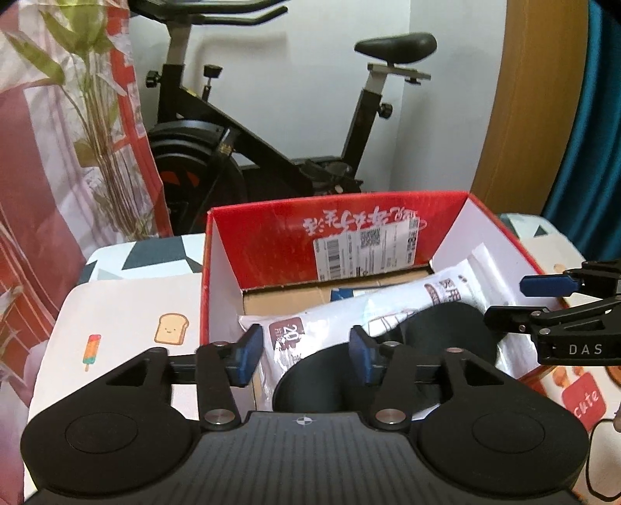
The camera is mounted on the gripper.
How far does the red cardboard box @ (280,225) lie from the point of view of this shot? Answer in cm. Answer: Roughly 28.9 cm
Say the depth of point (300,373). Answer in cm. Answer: Roughly 21.8 cm
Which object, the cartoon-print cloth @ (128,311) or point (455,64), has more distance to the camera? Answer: Point (455,64)
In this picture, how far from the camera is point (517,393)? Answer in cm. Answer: Roughly 5.8 cm
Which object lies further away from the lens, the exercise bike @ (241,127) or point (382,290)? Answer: The exercise bike @ (241,127)
